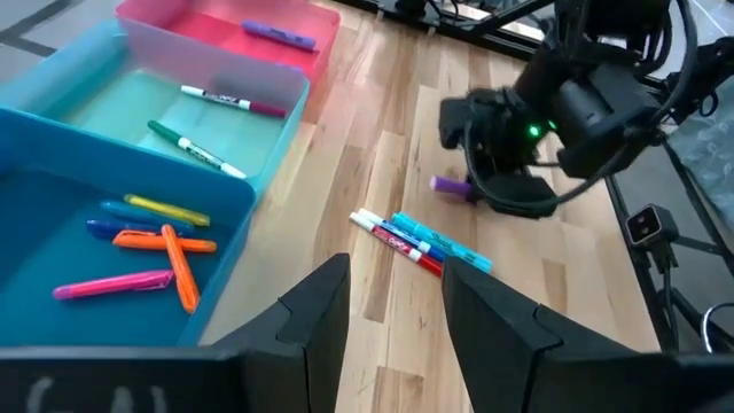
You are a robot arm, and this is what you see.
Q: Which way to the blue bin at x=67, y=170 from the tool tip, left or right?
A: Left
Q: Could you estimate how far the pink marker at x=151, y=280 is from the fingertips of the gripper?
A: 29.3 cm
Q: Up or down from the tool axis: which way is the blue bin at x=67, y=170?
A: Down
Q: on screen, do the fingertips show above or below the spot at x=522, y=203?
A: Below
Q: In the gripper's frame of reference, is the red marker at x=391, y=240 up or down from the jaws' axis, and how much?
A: 11.7 cm down
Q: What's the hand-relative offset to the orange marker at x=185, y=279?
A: 17.4 cm left, 11.5 cm down, 19.0 cm forward
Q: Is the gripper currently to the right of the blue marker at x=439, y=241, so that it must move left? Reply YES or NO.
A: NO
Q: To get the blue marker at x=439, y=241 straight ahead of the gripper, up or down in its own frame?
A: Down
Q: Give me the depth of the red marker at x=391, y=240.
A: 41.1 cm
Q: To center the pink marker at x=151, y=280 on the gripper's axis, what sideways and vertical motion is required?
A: 20.0 cm left, 11.2 cm down
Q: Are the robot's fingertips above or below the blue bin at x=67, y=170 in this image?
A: Below
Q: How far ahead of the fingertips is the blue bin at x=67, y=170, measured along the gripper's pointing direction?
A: 25.8 cm
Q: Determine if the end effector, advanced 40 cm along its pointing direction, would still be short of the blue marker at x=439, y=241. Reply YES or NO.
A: NO
